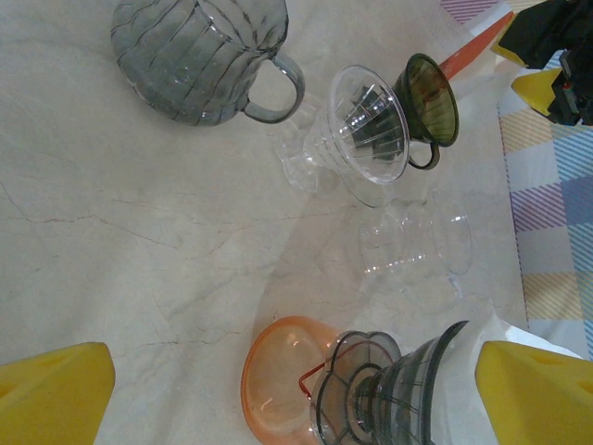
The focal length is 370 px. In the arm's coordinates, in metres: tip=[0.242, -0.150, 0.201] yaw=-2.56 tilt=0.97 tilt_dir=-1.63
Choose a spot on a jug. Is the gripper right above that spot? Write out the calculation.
Jug: pixel (190, 55)
Spot straight below the gripper: (100, 340)
Offset right in the image ≈ 0.014 m
Offset up in the image ≈ 0.173 m
Image right, in the arm's axes = (cos(yaw), sin(yaw)) = (cos(-2.56), sin(-2.56)) = (-0.836, -0.549)
Image up, in the arm's axes = (-sin(yaw), cos(yaw)) = (0.549, -0.836)
Move = offset right · image right + offset up · image up = 0.014 · (-0.836, -0.549) + 0.173 · (0.549, -0.836) = (0.083, -0.152) m
Goal = tip + move = (0.242, -0.150) + (0.083, -0.152) = (0.325, -0.302) m
Length of the move = √(0.083² + (-0.152)²) = 0.173 m
Lined up (within 0.02 m)? 0.173 ≥ 0.02, so no
